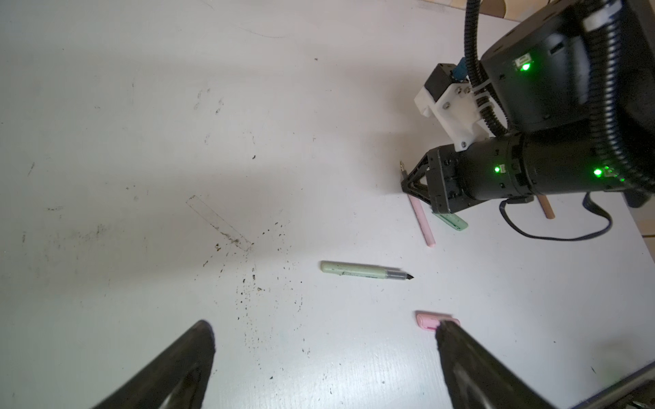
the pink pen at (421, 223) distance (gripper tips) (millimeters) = 271
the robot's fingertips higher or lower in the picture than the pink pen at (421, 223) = lower
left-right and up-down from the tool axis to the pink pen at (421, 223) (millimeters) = 139 right; 83 down
